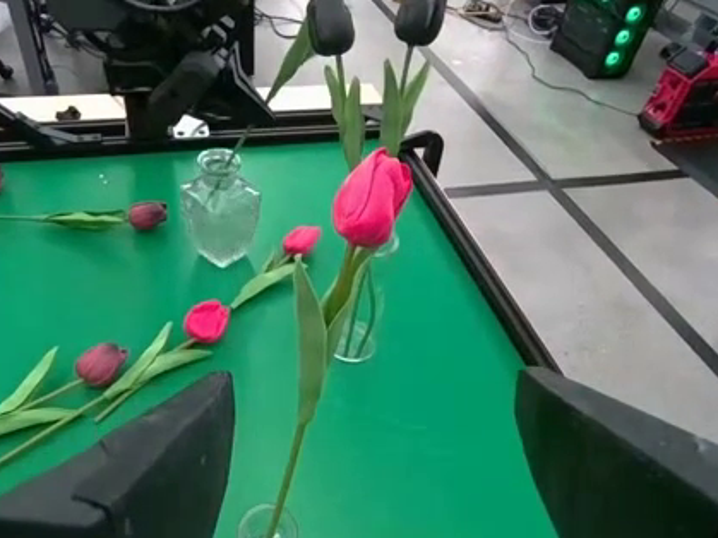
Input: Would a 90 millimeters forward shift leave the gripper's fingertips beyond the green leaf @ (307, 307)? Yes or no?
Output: No.
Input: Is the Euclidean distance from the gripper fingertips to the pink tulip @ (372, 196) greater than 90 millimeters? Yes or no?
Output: Yes.
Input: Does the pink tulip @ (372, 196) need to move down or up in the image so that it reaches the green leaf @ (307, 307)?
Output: Down.
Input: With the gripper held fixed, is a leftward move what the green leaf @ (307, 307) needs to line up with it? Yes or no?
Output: No.
